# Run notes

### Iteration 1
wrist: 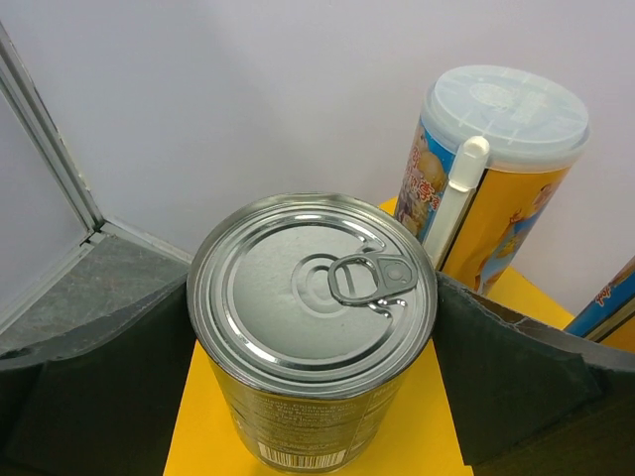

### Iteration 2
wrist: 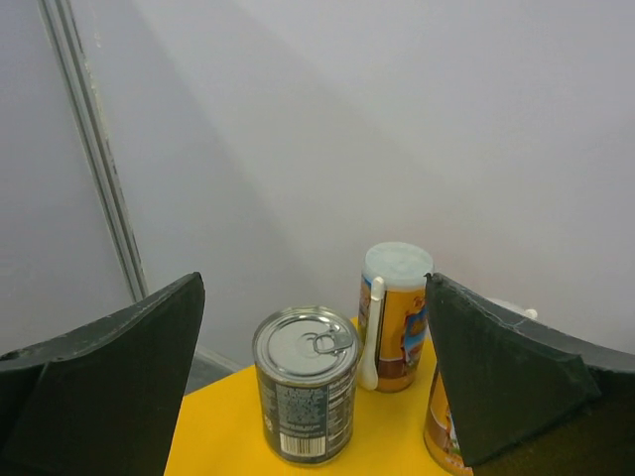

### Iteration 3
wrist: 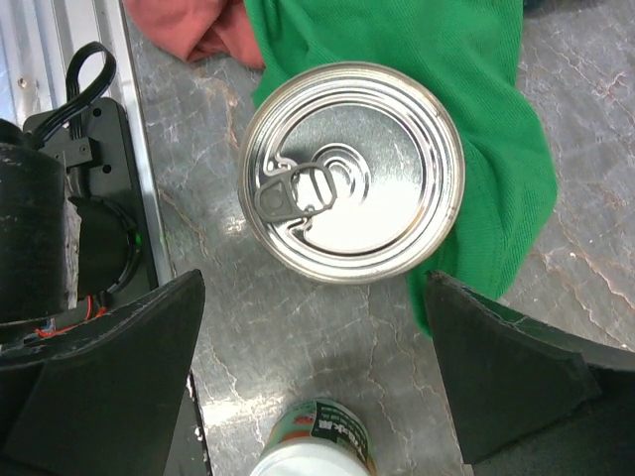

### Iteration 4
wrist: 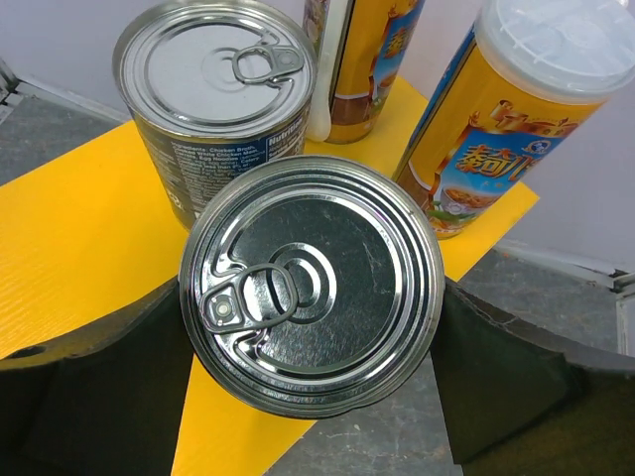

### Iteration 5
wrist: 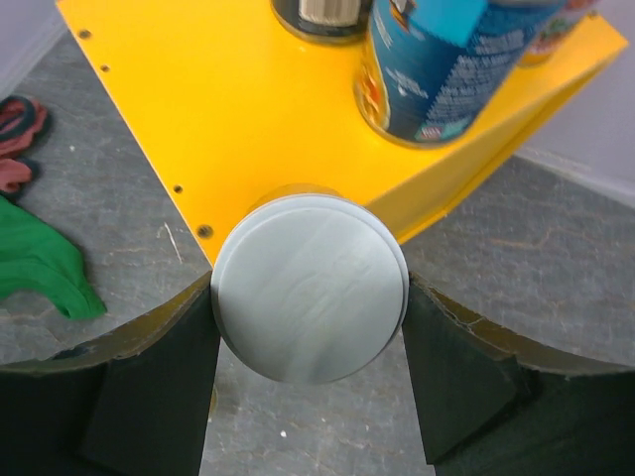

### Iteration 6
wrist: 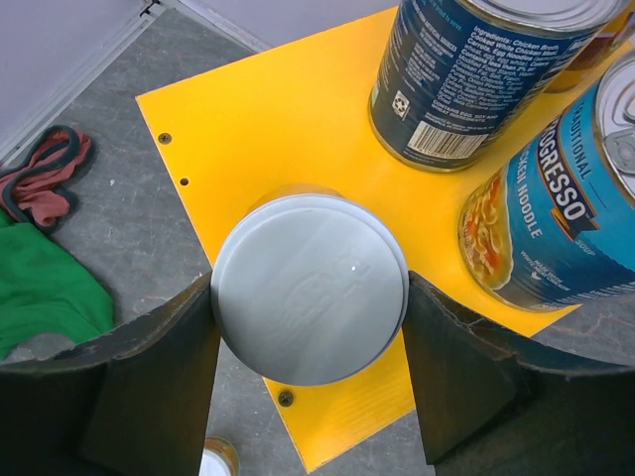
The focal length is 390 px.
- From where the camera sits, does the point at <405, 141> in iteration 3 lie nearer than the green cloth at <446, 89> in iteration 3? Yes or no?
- Yes
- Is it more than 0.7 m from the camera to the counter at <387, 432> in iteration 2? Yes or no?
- No
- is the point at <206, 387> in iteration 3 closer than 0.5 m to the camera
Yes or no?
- Yes
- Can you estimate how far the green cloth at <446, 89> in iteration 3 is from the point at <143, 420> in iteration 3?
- In the real scene, the point at <143, 420> in iteration 3 and the green cloth at <446, 89> in iteration 3 are separated by 0.213 m, point to point.
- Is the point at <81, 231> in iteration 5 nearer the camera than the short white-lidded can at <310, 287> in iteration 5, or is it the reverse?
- The point at <81, 231> in iteration 5 and the short white-lidded can at <310, 287> in iteration 5 differ in depth, and the closer of them is the short white-lidded can at <310, 287> in iteration 5.
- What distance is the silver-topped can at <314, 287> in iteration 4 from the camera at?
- The camera's distance to the silver-topped can at <314, 287> in iteration 4 comes out to 0.124 m.
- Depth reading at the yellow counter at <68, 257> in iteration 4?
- The camera's distance to the yellow counter at <68, 257> in iteration 4 comes out to 0.233 m.
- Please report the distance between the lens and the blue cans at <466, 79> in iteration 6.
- The blue cans at <466, 79> in iteration 6 sits 0.166 m from the camera.
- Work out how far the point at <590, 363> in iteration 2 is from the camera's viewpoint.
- The point at <590, 363> in iteration 2 is at a depth of 0.066 m.
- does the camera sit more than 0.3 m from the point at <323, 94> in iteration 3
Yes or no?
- No
